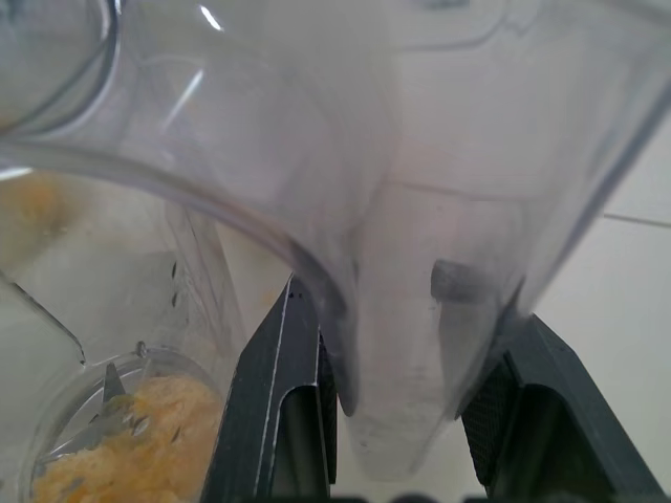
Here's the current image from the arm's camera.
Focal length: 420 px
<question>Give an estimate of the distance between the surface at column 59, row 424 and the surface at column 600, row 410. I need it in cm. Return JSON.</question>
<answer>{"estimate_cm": 14.7}</answer>
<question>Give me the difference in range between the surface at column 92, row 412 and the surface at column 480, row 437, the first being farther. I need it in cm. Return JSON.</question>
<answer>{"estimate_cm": 5.7}</answer>
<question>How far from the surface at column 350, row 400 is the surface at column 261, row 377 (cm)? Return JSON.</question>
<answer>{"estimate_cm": 2.4}</answer>
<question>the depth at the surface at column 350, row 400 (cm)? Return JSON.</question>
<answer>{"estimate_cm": 7.9}</answer>
